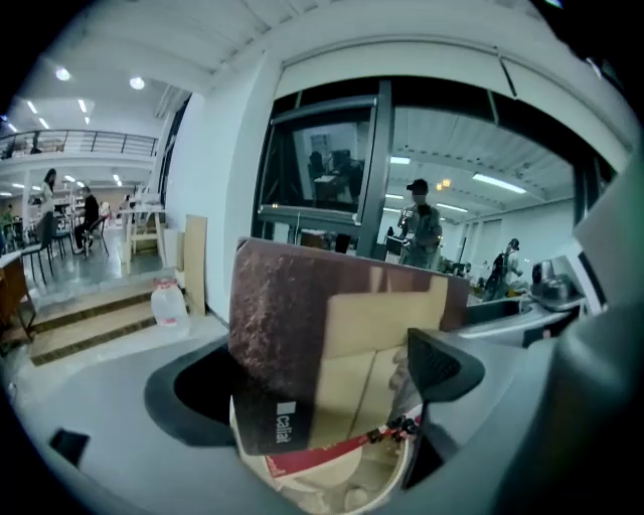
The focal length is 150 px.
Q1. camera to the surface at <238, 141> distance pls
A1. Approximately 83.6 centimeters.

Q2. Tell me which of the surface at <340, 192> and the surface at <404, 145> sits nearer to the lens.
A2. The surface at <340, 192> is nearer the lens.

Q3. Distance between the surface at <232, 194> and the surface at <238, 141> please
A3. 39.4 centimeters

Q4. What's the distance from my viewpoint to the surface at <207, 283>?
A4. Approximately 123.6 centimeters.

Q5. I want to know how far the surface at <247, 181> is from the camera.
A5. That's 100.7 centimeters.

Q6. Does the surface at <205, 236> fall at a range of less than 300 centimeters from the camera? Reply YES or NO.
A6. YES.

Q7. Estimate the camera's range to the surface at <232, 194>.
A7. 95.0 centimeters.

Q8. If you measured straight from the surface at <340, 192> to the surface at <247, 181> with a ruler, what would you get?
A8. Roughly 71.5 centimeters in a straight line.

